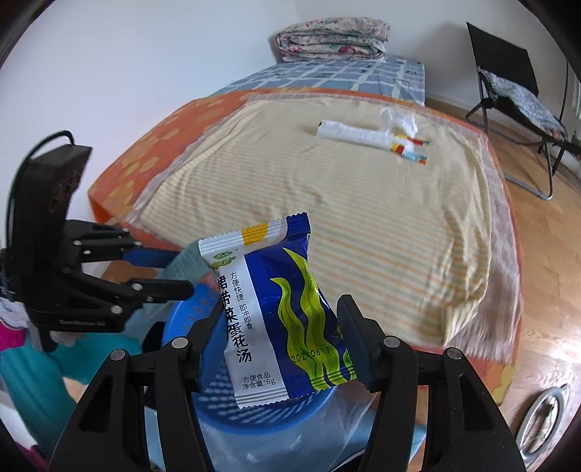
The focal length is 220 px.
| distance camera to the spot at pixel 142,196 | 15.0 inches. |
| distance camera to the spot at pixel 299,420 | 7.1 inches. |
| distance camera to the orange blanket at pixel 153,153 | 21.4 inches. |
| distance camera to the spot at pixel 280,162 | 13.3 inches. |
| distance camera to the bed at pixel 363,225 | 9.7 inches. |
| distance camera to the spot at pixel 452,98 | 42.7 inches. |
